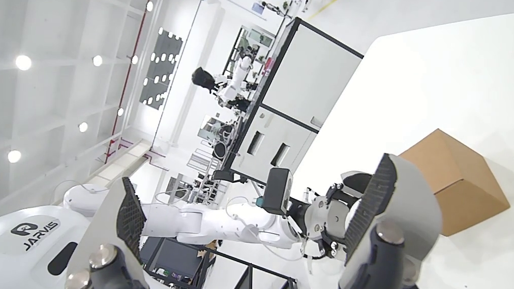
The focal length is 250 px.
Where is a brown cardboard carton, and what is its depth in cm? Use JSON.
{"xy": [469, 195], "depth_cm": 24.8}
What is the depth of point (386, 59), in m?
0.627
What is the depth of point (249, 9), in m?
5.621
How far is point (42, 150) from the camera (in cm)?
415.7
